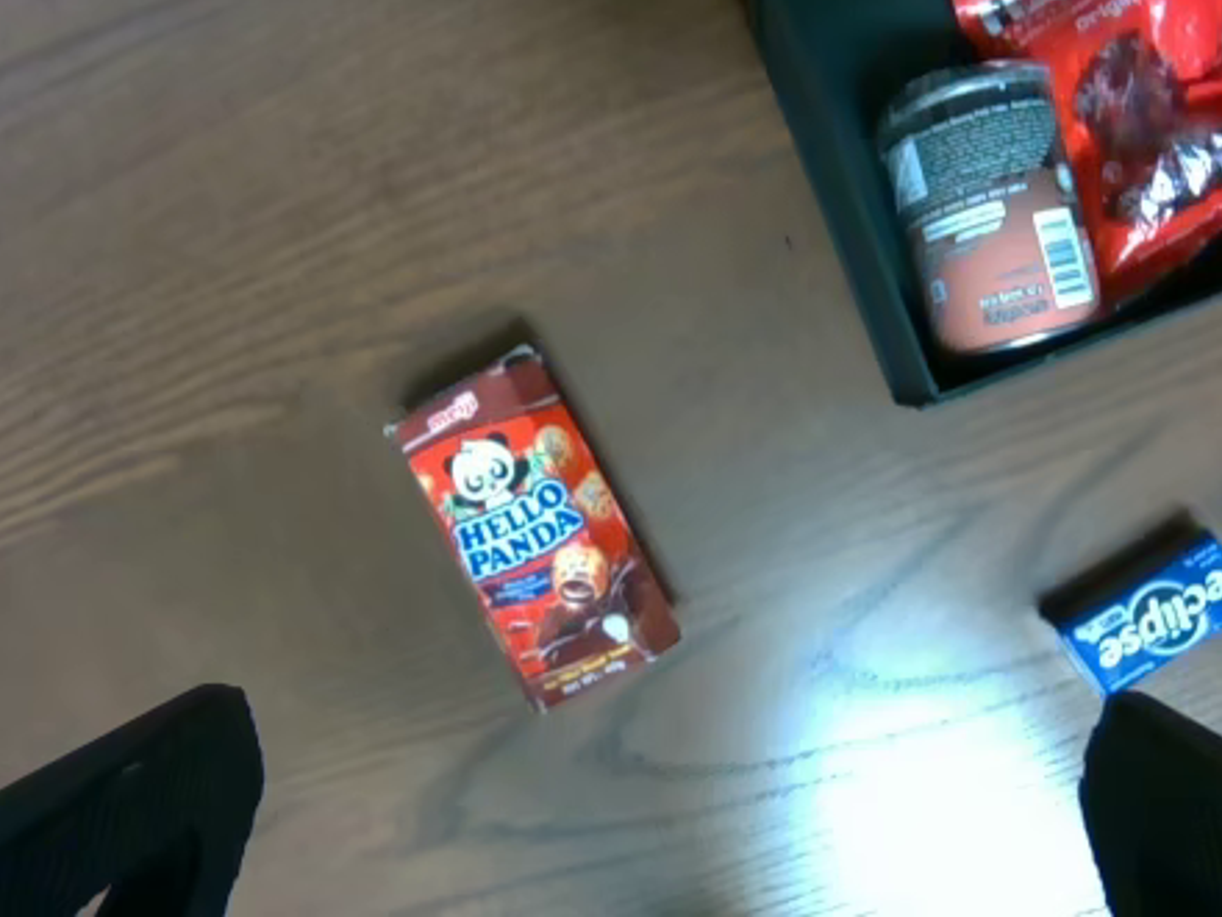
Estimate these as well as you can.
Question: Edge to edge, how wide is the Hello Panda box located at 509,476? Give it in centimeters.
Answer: 7.4 cm

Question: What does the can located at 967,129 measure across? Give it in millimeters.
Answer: 64 mm, roughly.

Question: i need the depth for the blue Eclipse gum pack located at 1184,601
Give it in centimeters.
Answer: 37.7 cm, roughly.

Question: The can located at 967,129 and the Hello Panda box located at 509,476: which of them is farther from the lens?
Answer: The Hello Panda box.

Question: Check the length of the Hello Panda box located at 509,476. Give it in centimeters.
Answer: Around 14.1 cm long.

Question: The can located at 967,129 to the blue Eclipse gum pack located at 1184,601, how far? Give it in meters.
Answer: I'd say 0.217 m.

